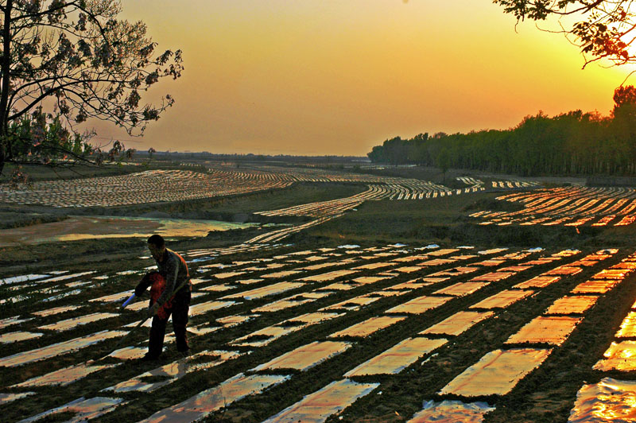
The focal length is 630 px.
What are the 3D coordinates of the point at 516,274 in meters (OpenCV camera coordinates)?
(4.32, 1.38, 13.75)

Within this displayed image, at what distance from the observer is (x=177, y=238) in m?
25.1

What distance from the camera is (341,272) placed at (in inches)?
567

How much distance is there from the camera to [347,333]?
8664mm

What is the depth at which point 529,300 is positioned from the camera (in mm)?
10750

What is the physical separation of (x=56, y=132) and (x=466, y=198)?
120 ft

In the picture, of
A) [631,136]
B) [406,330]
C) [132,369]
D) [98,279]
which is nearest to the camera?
[132,369]

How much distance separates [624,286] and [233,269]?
8267 millimetres

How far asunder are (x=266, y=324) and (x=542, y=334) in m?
3.89

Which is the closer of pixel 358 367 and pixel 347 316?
pixel 358 367

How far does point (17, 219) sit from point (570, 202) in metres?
30.3

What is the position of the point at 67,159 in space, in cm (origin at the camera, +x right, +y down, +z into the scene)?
(-420, -87, 1059)

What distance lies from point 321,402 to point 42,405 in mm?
2718

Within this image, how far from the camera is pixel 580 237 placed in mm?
21266

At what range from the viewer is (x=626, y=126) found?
240 ft

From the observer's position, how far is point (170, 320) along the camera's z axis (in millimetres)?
9797

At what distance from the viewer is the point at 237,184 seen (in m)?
68.7

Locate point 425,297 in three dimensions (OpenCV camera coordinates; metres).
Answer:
(1.91, 1.53, 11.17)

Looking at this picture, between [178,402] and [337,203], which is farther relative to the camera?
[337,203]

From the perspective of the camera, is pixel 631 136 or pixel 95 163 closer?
pixel 95 163

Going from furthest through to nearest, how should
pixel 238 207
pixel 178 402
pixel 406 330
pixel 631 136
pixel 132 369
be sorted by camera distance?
1. pixel 631 136
2. pixel 238 207
3. pixel 406 330
4. pixel 132 369
5. pixel 178 402

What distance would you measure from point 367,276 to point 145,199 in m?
33.1

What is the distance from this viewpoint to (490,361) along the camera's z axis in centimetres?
727
